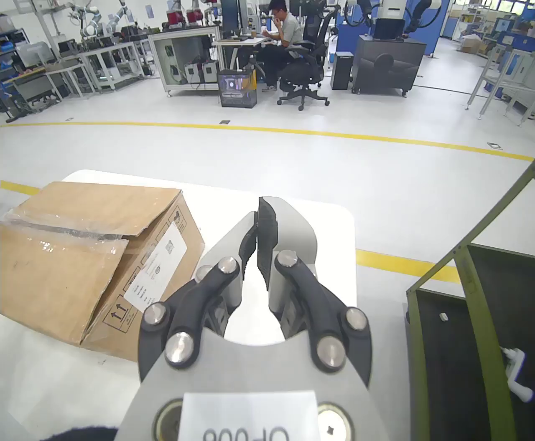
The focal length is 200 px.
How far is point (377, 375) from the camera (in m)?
0.733
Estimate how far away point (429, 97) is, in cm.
265.7
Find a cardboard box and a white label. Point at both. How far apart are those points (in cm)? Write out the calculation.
Cardboard box: at (78, 247), depth ≈ 25.7 cm
White label: at (145, 290), depth ≈ 28.1 cm
Difference across the image ≈ 10.1 cm
Depth difference = 28.1 - 25.7 = 2.4 cm
Distance = √(difference across the image² + depth difference²) = √(10.1² + 2.4²) = 10.4 cm
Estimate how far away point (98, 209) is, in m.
0.316
